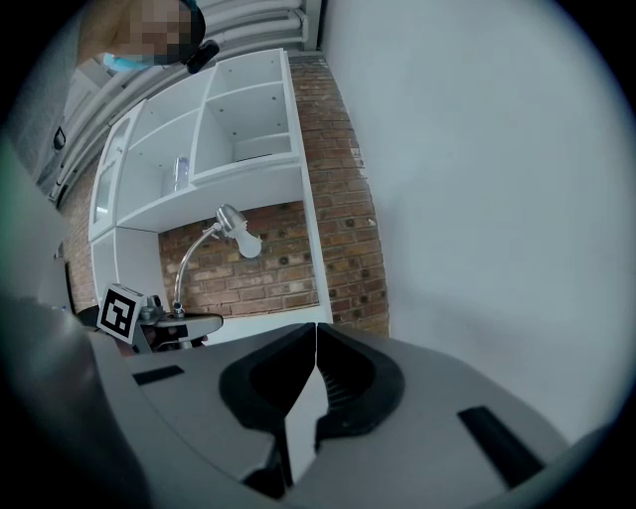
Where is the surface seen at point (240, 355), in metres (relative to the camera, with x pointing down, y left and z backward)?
(0.048, 0.037, -0.058)

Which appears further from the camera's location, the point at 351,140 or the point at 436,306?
the point at 351,140

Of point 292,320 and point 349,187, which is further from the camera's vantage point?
point 349,187

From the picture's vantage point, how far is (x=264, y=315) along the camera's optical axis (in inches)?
22.11

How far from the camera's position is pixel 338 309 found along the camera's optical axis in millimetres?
638

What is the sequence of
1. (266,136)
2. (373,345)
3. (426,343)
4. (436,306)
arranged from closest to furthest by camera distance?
1. (373,345)
2. (436,306)
3. (426,343)
4. (266,136)

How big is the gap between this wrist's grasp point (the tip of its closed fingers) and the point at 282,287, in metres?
0.545

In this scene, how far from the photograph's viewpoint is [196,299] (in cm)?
57.8

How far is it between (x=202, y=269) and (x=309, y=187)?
616 mm

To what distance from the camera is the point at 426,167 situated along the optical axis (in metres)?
0.321

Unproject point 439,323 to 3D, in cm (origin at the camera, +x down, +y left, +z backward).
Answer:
(21.4, -36.1, -35.7)

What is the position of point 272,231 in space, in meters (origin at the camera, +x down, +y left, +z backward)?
(-0.091, 0.198, -0.616)

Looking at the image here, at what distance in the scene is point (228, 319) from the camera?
0.547 m

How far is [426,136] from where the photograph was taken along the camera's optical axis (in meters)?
0.283

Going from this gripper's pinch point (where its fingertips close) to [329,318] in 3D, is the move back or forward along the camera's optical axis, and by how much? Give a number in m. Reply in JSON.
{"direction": "forward", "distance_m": 0.229}

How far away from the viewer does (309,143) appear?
2.056ft

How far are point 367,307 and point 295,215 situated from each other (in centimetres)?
52.2

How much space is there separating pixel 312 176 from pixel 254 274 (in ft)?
1.643

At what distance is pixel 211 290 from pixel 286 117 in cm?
79.2

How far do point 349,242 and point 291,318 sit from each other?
396 millimetres

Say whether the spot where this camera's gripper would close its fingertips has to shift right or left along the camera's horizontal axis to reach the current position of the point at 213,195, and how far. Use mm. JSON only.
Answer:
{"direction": "left", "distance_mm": 296}

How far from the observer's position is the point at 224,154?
441 millimetres

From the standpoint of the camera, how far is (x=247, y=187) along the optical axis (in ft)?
1.234

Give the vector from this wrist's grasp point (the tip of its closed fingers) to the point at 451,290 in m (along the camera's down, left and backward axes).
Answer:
(0.048, -0.355, -0.208)

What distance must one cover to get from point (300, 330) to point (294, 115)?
1.556ft

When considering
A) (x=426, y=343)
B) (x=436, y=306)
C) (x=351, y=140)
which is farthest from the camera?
(x=351, y=140)

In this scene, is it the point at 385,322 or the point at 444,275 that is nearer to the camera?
the point at 444,275
